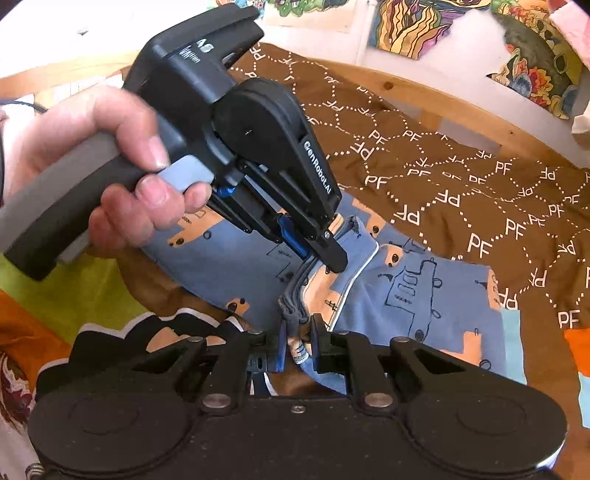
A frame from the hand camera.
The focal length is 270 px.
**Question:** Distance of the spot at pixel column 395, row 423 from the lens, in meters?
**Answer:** That's 0.047m.

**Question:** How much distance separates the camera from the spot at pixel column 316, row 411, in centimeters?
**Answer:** About 5.2cm.

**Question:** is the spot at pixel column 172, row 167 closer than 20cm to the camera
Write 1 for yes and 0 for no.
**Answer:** 1

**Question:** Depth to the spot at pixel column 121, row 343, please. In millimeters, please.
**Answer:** Roughly 129mm from the viewpoint.

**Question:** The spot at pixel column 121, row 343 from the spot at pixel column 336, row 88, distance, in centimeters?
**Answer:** Close to 52.1cm.

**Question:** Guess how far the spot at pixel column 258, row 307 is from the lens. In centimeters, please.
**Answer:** Depth: 19.2cm.

